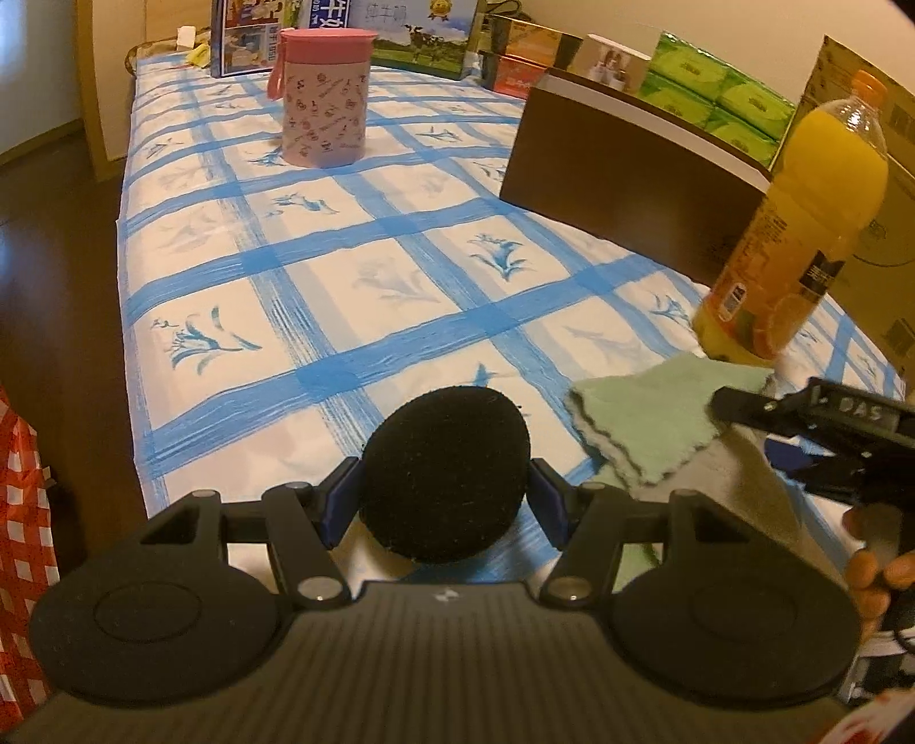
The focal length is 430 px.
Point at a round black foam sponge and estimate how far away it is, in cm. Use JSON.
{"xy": [446, 471], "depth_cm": 13.6}
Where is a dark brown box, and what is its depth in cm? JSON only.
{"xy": [616, 182], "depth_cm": 33.5}
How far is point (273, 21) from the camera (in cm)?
57.0
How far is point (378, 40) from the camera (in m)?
0.72
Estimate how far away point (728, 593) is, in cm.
4.8
